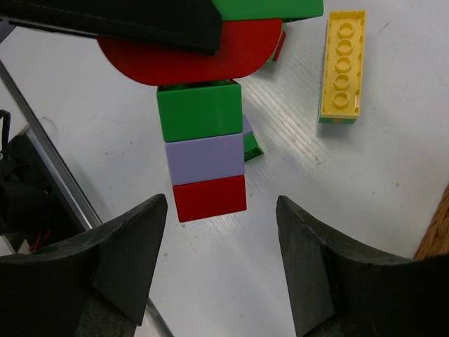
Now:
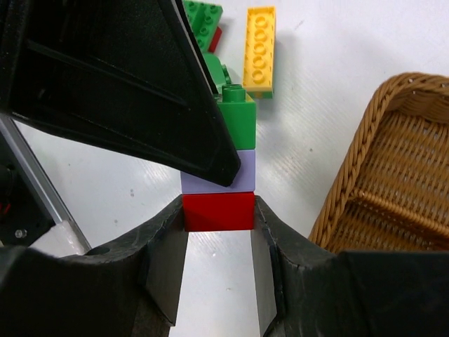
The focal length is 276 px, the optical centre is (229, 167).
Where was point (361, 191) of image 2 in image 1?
out of view
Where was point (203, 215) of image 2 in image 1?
moved
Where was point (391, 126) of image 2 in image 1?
out of view
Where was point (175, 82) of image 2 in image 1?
moved
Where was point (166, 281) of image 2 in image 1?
on the gripper
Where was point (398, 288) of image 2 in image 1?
on the gripper
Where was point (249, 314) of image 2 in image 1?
out of view
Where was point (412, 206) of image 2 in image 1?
out of view
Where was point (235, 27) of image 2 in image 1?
[302, 29]
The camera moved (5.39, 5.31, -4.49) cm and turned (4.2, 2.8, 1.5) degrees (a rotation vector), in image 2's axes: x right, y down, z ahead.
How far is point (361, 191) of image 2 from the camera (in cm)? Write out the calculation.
In image 1: out of view, so can't triangulate
Depth by eye ≈ 23.6 cm
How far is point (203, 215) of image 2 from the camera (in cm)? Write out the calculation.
In image 1: it moved, so can't triangulate
Depth by eye ≈ 12.9 cm
